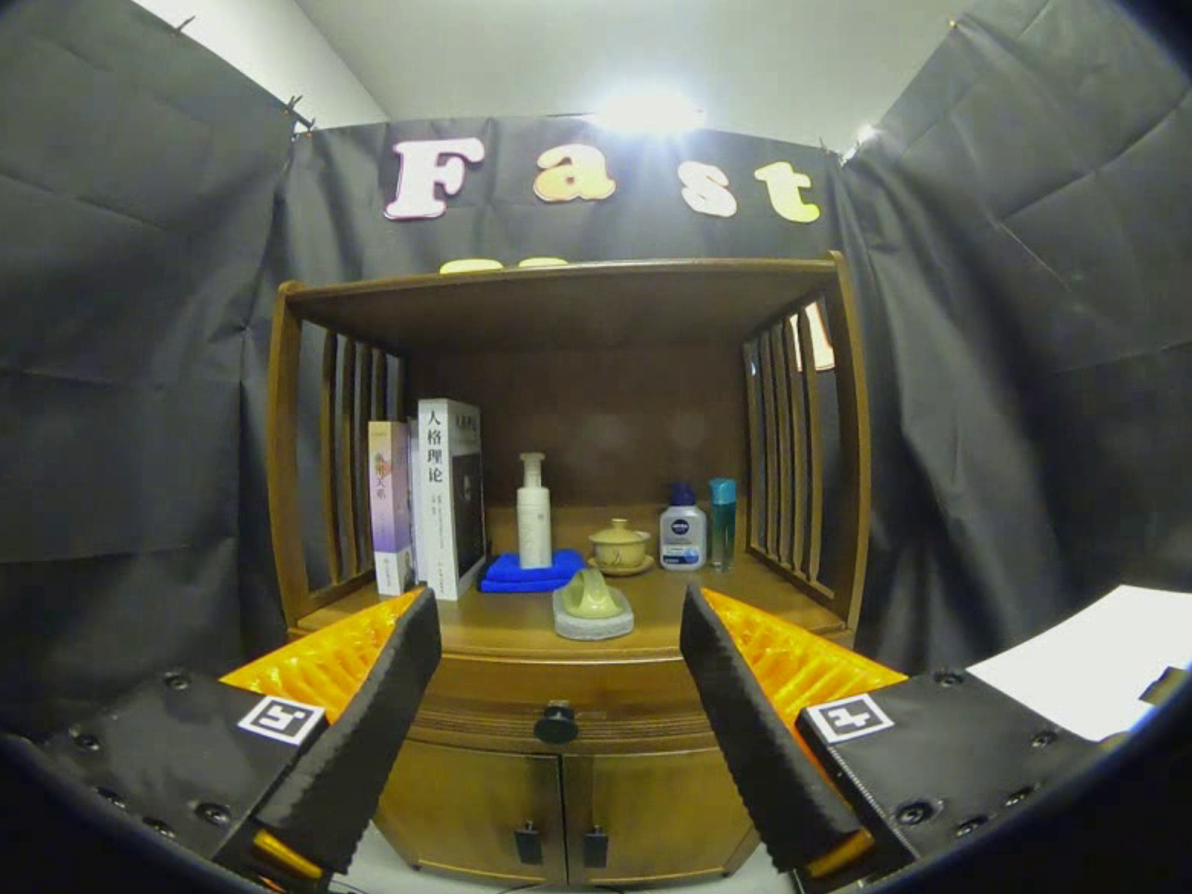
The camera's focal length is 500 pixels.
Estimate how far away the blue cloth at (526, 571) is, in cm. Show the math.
Real size ≈ 12.0 cm
Opposite edges: (485, 575), (583, 567)
Size in pixels = √((583 − 485)² + (575 − 567)²) = 98 px
Depth = focal length × real size / size in pixels = 500 × 12.0 / 98 = 61.2 cm
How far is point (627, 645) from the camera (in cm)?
39.7
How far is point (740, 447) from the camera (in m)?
0.734
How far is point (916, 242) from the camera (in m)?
1.196
